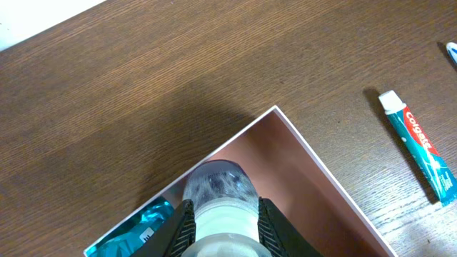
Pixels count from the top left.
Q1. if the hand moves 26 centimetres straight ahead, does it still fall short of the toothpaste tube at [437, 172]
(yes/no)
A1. no

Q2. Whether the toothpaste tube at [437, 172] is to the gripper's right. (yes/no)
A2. yes

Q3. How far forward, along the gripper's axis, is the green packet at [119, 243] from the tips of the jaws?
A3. 5.0 centimetres

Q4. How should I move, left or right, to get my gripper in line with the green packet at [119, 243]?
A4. left

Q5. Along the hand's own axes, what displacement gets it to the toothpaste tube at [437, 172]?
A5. right 23.5 centimetres, down 8.6 centimetres and forward 14.1 centimetres

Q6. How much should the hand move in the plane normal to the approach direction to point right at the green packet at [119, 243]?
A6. left 8.4 centimetres and down 8.7 centimetres

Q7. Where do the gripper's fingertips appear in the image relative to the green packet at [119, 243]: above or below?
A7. above

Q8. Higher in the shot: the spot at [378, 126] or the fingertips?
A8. the spot at [378, 126]

